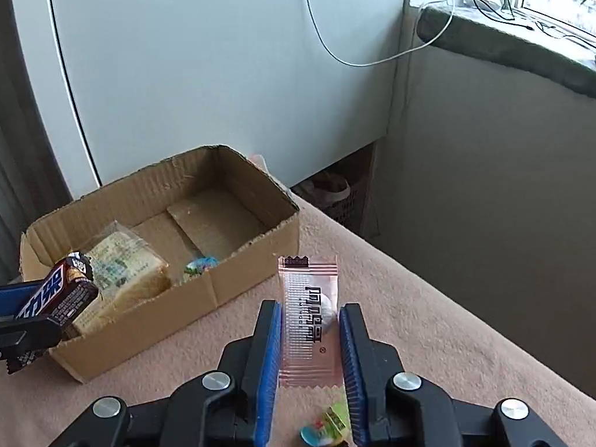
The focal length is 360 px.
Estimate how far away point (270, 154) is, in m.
0.588
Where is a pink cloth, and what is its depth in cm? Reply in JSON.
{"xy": [472, 352], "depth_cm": 28.3}
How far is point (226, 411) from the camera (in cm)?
7.3
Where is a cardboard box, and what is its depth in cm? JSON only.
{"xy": [202, 202], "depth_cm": 41.9}
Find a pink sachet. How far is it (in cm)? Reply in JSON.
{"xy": [311, 352], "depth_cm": 11.4}
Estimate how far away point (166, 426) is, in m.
0.062
